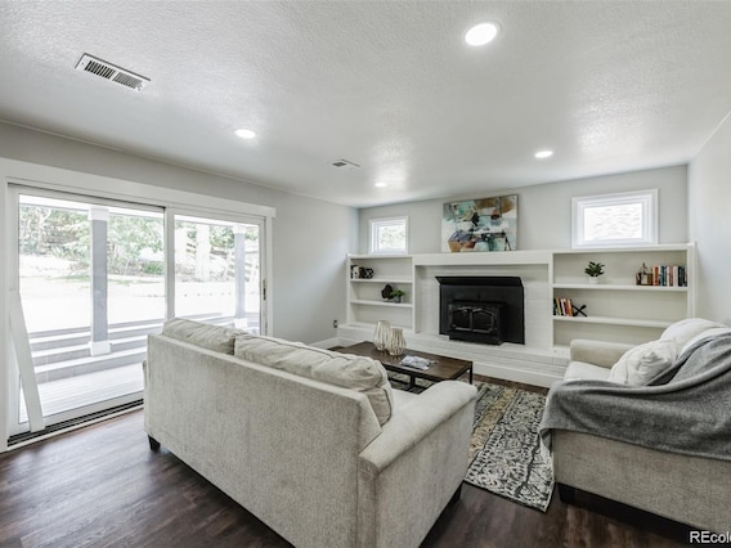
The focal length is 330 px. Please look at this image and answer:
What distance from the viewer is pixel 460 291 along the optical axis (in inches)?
188

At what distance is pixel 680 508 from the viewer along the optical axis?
1650 millimetres

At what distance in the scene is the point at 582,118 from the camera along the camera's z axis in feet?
8.18

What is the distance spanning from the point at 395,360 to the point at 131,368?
2.65 metres

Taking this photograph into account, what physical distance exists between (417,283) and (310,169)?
7.90ft

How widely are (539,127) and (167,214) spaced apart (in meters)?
3.61

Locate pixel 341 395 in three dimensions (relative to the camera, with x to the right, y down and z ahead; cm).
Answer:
(-10, 49, 133)

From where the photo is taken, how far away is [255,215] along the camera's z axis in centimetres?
431

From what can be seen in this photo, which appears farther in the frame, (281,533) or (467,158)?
(467,158)

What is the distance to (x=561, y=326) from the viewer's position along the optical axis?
4243mm

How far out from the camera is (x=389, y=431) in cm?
137

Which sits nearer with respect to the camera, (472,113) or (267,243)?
(472,113)

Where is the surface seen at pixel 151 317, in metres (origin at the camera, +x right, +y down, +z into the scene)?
(-2.22, 0.45, 3.40)

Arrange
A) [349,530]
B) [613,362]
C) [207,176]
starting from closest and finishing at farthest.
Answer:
[349,530] < [613,362] < [207,176]

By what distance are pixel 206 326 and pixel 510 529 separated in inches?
83.6

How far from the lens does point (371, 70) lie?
1.87m

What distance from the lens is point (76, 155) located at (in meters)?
2.82

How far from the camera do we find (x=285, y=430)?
4.90 ft

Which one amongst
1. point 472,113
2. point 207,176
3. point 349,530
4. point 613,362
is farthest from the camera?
point 207,176

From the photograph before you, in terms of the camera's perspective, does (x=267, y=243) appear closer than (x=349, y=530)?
No

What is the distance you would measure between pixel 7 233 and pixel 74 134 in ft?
3.06

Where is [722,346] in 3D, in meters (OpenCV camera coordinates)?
(1.83, 0.37, 1.72)

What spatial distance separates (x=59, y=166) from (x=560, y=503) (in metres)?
4.37
